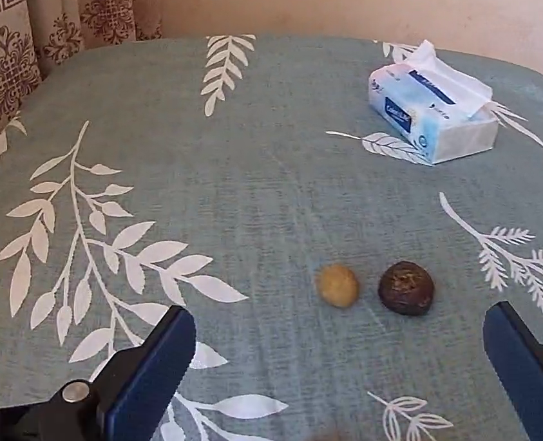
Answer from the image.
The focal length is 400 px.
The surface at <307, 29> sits 1065 millimeters from the camera.
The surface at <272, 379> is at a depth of 227 millimeters.
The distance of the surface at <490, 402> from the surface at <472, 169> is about 239 millimeters.
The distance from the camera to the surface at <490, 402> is 204 millimeters.
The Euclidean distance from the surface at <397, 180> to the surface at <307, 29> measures 889 millimeters.
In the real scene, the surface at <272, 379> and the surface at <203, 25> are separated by 1079 millimeters, point to point.
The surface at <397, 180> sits 346 millimeters from the camera.
